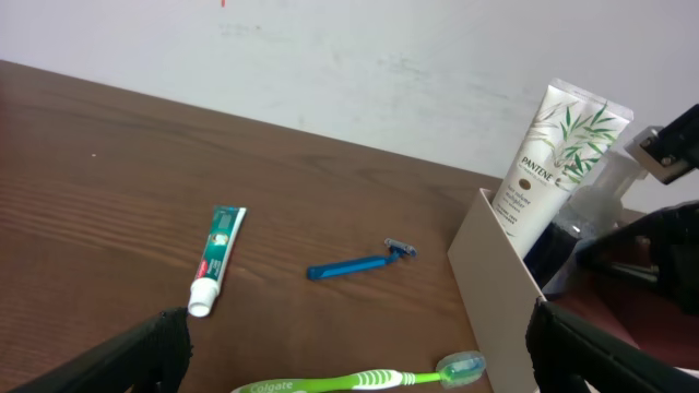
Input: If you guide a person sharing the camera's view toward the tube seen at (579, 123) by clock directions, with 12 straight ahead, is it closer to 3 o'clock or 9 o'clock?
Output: 3 o'clock
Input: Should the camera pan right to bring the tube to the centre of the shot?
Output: yes
